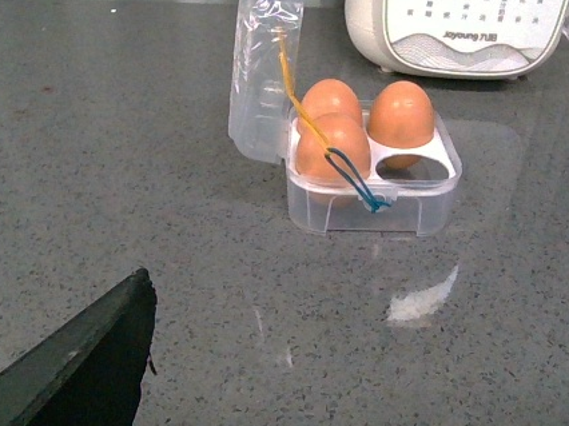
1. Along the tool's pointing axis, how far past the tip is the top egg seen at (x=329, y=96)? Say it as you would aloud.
Two hundred thirty millimetres
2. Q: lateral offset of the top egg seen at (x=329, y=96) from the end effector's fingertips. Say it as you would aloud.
Left five millimetres
